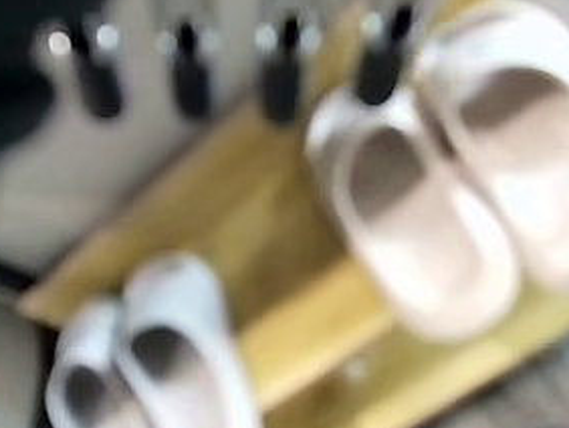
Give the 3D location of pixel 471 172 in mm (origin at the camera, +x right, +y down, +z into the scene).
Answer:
(123, -27, 432)

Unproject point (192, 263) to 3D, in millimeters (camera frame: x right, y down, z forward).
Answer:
(-88, 48, 602)

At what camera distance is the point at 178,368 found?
55.5cm

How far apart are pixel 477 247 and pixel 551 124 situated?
0.298ft

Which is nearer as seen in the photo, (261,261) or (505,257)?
(505,257)

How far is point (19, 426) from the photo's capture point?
890 mm

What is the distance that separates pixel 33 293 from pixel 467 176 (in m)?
0.461

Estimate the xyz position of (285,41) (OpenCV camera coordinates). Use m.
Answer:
(0.000, -0.036, 0.133)

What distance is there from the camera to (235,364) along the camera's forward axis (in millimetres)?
525

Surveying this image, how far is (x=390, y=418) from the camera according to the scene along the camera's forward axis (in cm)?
67.2

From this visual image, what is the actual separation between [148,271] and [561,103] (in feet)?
1.285

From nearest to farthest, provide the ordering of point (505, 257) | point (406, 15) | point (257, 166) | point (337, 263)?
1. point (406, 15)
2. point (505, 257)
3. point (337, 263)
4. point (257, 166)

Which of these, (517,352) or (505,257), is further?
(517,352)

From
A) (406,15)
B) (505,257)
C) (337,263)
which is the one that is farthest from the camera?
(337,263)

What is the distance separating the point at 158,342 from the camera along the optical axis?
564 mm

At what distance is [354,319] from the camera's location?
50.0 cm

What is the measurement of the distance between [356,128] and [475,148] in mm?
83

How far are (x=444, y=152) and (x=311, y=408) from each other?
0.396 m

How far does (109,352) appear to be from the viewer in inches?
22.64

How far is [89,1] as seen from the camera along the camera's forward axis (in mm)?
66

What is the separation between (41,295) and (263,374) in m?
0.280

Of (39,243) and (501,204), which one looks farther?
(39,243)

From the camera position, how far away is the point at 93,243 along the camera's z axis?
64.5 centimetres
